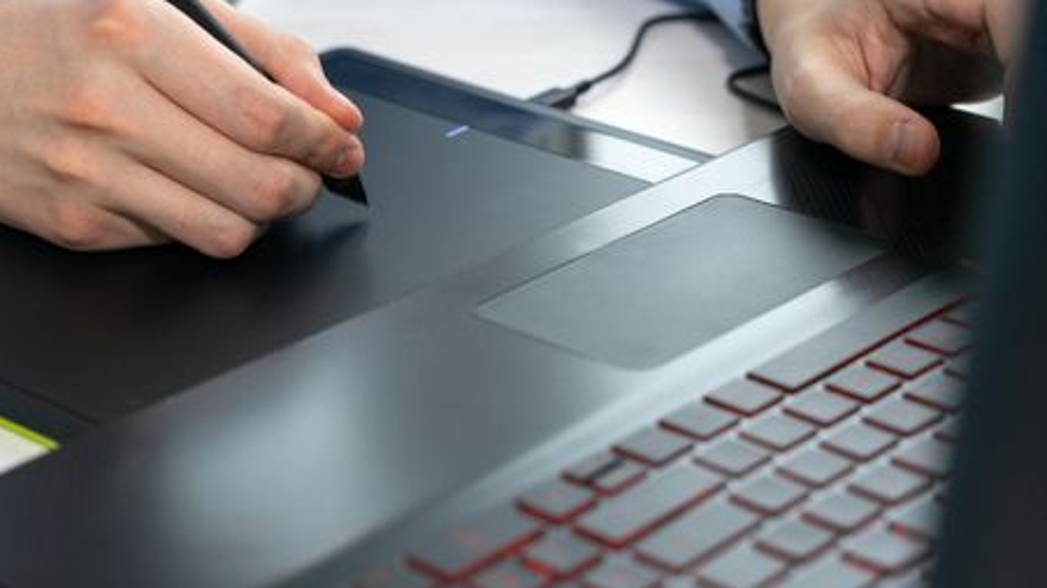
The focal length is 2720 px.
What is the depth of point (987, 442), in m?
0.442
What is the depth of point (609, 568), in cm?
58.9
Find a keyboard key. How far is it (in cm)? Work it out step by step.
Pixel: (646, 505)
Edges: (583, 533), (716, 477)
Span in the image = sqrt((716 - 583)^2 + (533 - 477)^2) = 144 px
Real span ≈ 3.2 cm
Distance from the camera = focal length * real span / span in the image = 2720 * 3.2 / 144 = 60.4 cm
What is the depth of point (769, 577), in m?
0.586
